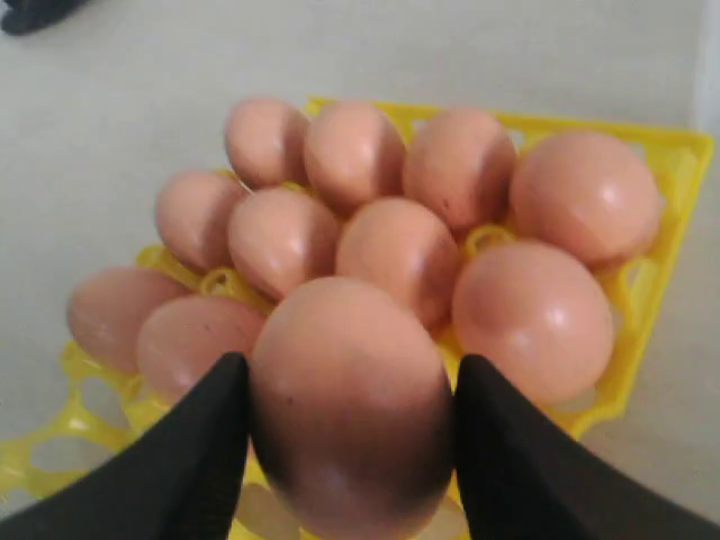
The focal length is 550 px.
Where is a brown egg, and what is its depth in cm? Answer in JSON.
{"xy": [351, 393], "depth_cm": 9.9}
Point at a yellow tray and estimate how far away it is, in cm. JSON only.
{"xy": [678, 154], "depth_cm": 18.2}
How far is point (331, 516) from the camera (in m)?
0.100
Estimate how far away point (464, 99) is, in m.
0.310
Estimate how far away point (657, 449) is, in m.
0.176
